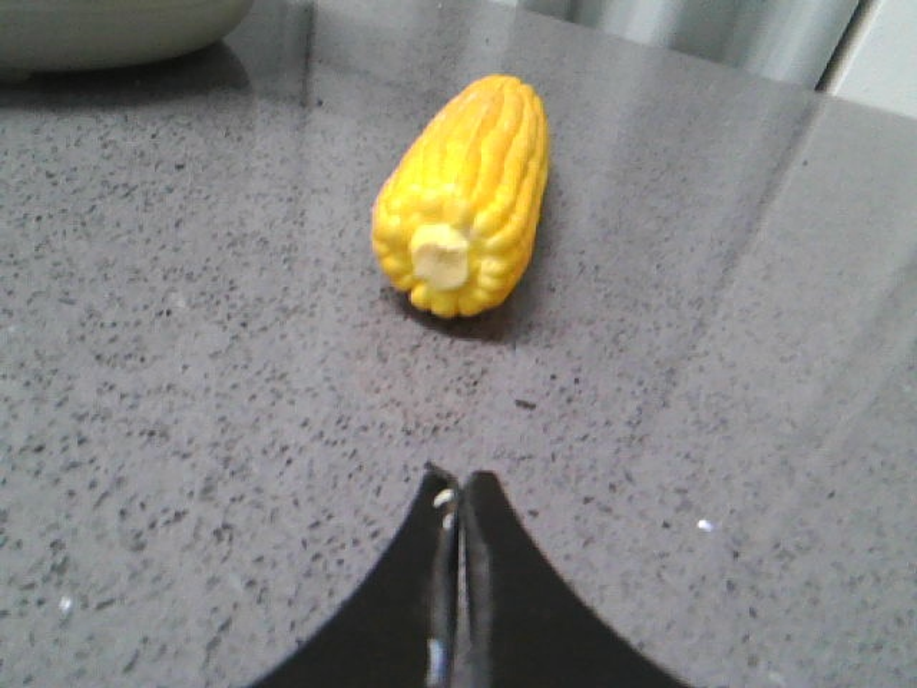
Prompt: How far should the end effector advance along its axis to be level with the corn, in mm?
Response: 99 mm

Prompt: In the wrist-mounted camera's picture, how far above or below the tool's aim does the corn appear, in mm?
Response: Up 32 mm

